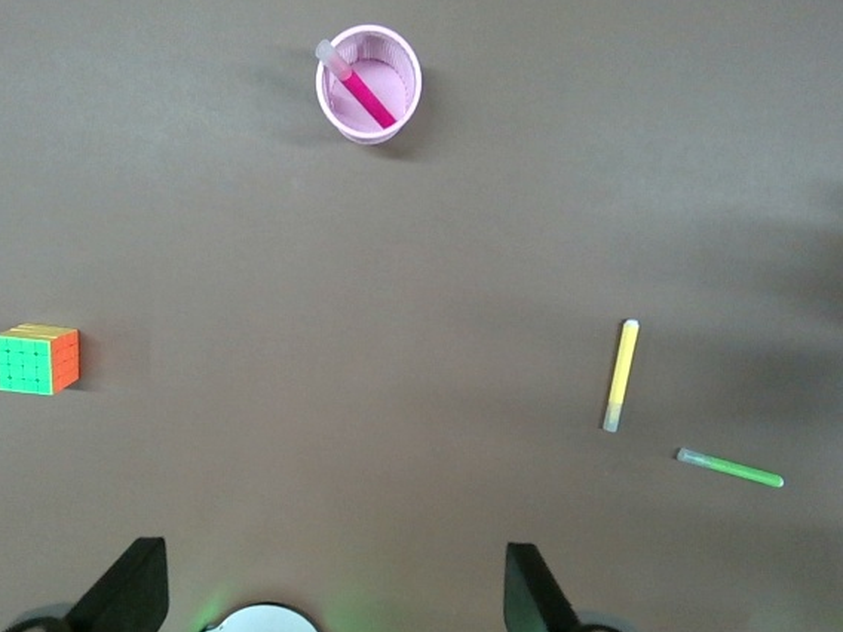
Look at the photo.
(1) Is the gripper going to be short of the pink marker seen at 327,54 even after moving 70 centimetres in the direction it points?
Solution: no
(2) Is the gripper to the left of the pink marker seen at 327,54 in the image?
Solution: no
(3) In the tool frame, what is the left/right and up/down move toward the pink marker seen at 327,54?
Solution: left by 2.7 centimetres, up by 28.3 centimetres
